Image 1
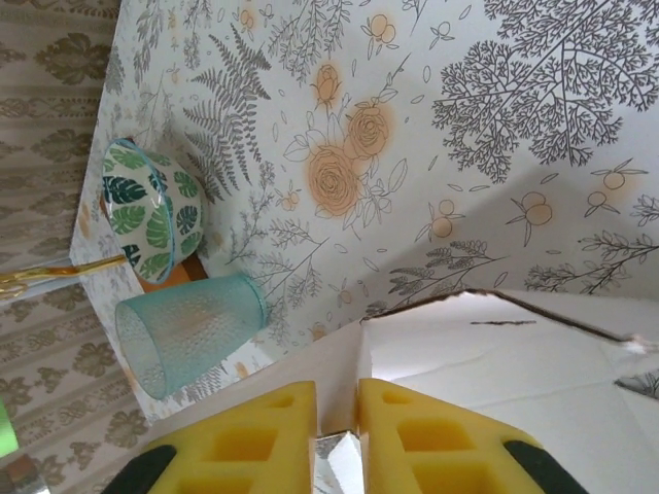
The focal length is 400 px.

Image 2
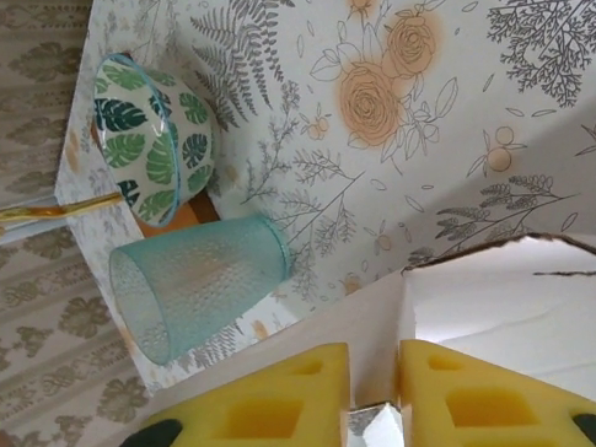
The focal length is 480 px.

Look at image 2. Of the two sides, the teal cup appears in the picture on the left.
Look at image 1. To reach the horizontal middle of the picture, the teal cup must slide right.
